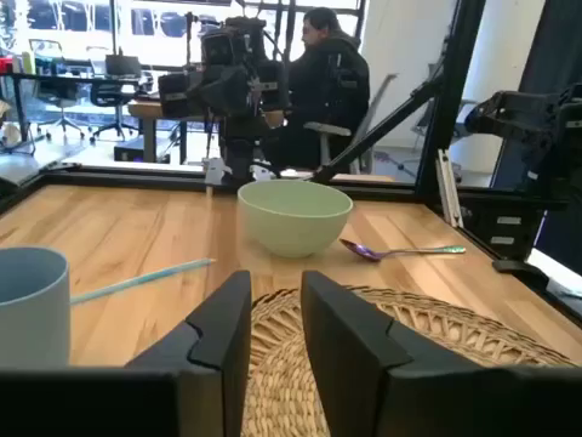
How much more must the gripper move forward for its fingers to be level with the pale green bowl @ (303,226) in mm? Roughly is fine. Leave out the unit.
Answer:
352
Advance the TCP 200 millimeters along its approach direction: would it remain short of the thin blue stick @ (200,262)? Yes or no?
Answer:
Yes
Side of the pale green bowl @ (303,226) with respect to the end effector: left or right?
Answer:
right
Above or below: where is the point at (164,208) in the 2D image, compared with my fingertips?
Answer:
Above
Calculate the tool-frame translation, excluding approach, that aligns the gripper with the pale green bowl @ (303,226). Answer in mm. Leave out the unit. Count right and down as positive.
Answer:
63, 112
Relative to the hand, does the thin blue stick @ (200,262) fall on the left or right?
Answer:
left
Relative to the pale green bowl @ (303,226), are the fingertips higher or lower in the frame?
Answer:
Lower
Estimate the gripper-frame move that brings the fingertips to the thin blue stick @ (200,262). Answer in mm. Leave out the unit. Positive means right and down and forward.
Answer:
-65, 165, 359
